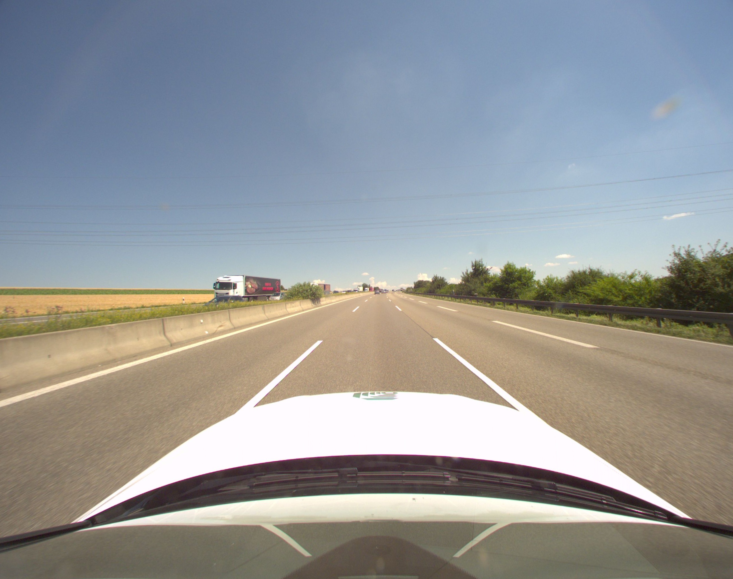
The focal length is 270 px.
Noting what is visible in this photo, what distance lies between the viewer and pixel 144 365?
5.85 m

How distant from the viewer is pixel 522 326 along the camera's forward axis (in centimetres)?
1087

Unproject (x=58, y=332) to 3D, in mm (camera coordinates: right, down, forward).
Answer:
(-6017, 853, 5278)

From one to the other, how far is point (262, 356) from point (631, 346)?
9366 millimetres

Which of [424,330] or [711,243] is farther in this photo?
[711,243]

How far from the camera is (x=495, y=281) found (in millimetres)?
29915

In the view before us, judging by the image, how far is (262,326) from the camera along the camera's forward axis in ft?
39.8

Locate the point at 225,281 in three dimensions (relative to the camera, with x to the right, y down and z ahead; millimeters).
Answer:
(-18674, -766, 35110)

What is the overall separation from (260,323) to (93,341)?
7.28m

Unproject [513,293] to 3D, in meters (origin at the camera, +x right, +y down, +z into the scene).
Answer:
(14.14, 0.56, 27.31)

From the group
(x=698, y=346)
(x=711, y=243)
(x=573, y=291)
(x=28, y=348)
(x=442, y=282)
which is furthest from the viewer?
(x=442, y=282)

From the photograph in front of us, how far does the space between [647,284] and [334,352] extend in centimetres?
1595

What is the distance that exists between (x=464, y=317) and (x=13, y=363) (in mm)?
15117

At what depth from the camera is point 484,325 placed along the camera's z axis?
11.4 m

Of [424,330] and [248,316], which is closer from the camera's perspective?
[424,330]

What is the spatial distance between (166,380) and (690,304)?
18.4 m

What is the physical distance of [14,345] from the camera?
4618 millimetres

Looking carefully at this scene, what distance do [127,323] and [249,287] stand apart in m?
34.6

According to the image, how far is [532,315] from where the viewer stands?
1565 centimetres

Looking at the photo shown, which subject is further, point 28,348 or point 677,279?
point 677,279

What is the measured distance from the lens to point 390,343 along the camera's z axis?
25.9ft

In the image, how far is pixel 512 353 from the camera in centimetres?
649

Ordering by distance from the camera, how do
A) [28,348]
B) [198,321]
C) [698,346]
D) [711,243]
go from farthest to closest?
[711,243]
[198,321]
[698,346]
[28,348]
